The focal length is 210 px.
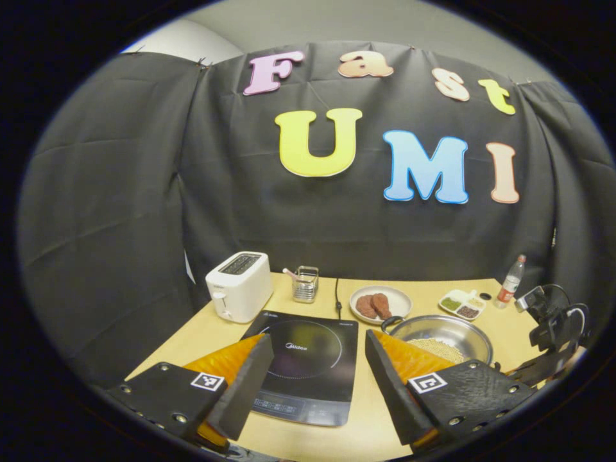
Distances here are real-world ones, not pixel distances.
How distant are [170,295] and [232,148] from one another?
2.590 feet

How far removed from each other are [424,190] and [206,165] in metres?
0.911

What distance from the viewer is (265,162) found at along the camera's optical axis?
0.749 metres

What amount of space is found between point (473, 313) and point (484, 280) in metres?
0.354

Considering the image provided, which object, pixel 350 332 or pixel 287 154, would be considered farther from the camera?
pixel 287 154

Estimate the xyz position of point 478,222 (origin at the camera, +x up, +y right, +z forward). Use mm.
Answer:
(43, 703, 632)

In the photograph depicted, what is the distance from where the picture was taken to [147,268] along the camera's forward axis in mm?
645

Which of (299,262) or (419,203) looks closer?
(419,203)

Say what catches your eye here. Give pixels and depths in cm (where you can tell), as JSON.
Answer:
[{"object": "wire holder", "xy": [305, 284]}, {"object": "white toaster", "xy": [239, 286], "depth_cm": 50.1}, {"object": "water bottle", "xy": [510, 282]}, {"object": "cooktop", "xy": [308, 359], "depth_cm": 36.7}, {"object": "pot", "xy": [444, 333], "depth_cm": 42.0}, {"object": "divided dish", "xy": [462, 304], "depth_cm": 54.3}]

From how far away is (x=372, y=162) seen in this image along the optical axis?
0.674m

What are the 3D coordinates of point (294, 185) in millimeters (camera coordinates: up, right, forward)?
(193, -51, 752)

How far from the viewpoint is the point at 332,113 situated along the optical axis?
650 millimetres

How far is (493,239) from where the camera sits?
2.061 feet

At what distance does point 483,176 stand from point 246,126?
100.9cm

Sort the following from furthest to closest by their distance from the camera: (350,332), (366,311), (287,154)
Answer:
(287,154) → (366,311) → (350,332)

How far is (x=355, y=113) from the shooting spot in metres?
0.633

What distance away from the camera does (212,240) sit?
89.1 cm

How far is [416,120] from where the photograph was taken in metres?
0.591
